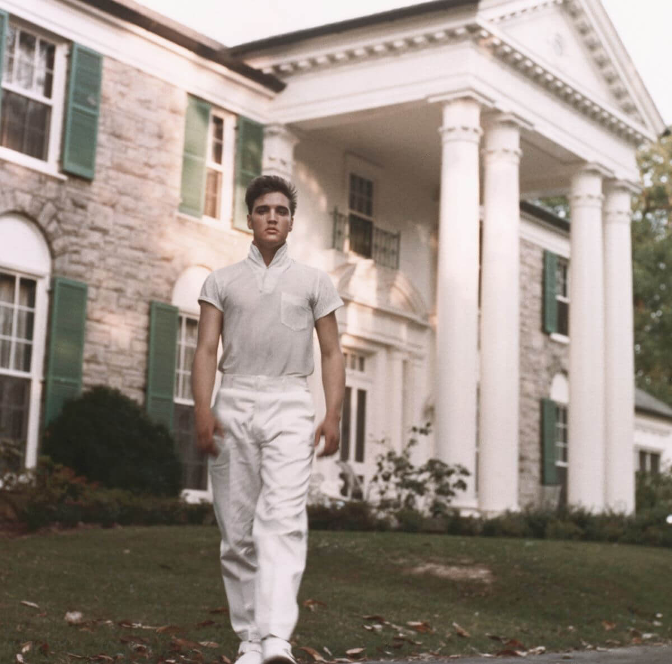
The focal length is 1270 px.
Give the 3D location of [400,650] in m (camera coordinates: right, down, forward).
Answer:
(0.38, 1.86, 7.41)

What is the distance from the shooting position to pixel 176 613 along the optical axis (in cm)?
811

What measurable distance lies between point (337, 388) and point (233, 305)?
0.56 meters

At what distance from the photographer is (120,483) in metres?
15.0

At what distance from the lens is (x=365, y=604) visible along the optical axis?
30.3 ft

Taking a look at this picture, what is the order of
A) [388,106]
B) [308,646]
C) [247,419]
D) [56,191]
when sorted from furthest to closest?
[388,106] > [56,191] > [308,646] > [247,419]

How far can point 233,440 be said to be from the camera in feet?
17.0

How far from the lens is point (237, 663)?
4992 millimetres

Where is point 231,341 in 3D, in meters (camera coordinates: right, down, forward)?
(-0.44, 0.04, 5.28)

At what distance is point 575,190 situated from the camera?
21562mm

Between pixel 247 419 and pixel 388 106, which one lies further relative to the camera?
pixel 388 106

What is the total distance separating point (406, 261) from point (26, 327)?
868cm

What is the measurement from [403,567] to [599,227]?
10942 mm

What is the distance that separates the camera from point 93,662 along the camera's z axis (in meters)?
6.12

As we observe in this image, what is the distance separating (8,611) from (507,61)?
44.6 ft

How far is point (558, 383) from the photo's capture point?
87.7 ft

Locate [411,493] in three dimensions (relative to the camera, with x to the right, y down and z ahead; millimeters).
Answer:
(1014, 2170, 17078)

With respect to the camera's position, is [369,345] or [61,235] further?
[369,345]

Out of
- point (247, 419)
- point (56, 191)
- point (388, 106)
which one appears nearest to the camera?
point (247, 419)

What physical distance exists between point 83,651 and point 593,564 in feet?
24.4

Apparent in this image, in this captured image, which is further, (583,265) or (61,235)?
(583,265)

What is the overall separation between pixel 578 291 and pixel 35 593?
14145 millimetres

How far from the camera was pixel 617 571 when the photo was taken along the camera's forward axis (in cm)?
1252
